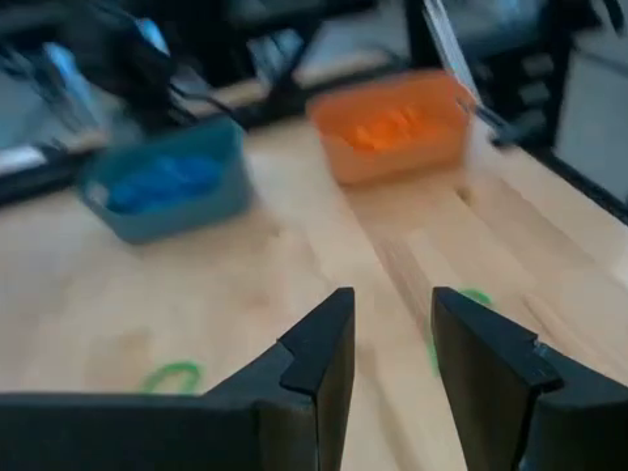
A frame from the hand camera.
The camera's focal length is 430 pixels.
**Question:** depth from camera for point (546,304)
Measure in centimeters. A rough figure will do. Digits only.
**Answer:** 27

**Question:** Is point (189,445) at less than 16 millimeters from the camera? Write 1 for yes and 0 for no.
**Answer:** 0

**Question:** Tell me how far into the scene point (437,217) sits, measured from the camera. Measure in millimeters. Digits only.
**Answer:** 360

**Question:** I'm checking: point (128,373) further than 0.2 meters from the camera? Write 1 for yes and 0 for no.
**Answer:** 1

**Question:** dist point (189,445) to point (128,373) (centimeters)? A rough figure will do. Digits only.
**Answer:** 31

